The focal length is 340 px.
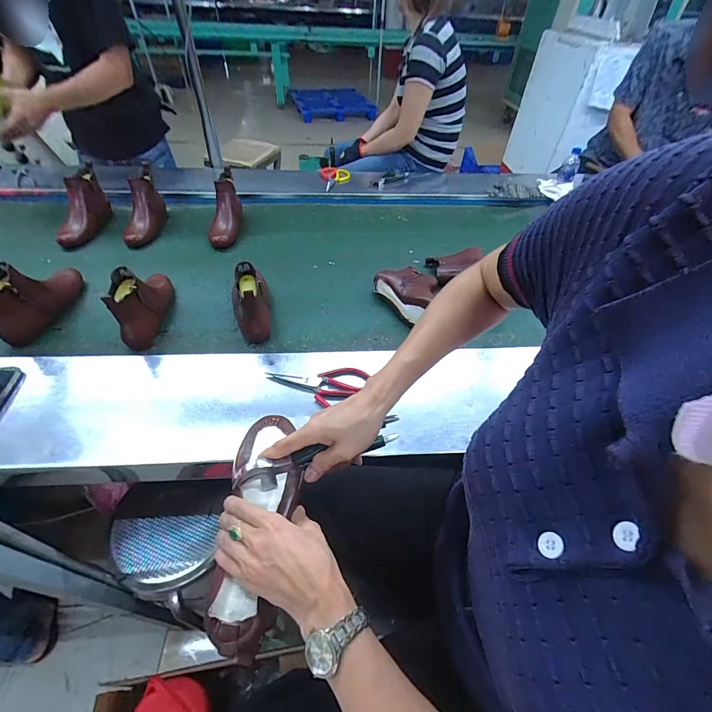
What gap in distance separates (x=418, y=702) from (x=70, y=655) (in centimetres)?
118.5

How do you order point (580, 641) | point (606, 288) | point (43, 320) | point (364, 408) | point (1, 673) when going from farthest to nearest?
1. point (1, 673)
2. point (43, 320)
3. point (364, 408)
4. point (606, 288)
5. point (580, 641)

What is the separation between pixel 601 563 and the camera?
0.161 metres

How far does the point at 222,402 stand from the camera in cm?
62.1

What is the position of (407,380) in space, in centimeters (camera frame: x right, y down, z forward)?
(5.6, 2.7, 37.4)

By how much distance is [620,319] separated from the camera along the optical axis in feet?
0.607

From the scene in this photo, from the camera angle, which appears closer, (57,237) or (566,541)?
(566,541)

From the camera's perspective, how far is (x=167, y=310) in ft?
2.638

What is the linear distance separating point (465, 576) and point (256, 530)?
8.89 inches

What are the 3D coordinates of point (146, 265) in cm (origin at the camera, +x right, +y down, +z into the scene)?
(-54.6, -23.6, 89.1)

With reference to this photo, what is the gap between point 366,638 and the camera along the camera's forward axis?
27.1 centimetres

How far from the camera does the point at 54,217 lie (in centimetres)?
101.3

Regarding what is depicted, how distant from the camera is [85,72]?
104.2cm

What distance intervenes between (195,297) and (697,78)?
5.342 ft

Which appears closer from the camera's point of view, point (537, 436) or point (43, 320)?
point (537, 436)

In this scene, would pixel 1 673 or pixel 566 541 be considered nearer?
pixel 566 541

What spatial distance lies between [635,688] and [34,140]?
2021 millimetres

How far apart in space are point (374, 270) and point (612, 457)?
2.668 ft

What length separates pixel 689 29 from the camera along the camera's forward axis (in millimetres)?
1073

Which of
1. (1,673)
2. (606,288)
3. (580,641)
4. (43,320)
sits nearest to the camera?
(580,641)

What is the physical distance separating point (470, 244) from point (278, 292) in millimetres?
626

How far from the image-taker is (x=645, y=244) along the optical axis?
174 mm

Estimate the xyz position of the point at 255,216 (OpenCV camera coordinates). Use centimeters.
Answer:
(-33.0, -45.8, 112.6)
